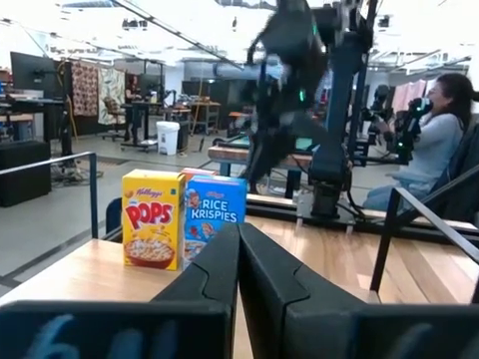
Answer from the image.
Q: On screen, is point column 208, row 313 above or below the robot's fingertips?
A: Below
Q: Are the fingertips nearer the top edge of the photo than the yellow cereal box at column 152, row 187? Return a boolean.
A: False
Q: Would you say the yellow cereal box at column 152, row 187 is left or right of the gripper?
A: left
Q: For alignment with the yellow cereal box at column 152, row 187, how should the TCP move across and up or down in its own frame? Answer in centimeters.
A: 8.2 left / 8.4 down
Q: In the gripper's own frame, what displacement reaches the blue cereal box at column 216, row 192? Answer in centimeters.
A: 0.5 left / 8.6 down / 25.8 forward
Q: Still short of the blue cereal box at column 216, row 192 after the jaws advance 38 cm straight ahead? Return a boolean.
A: False
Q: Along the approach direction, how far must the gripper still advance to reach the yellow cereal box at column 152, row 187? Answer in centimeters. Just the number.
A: 26.9
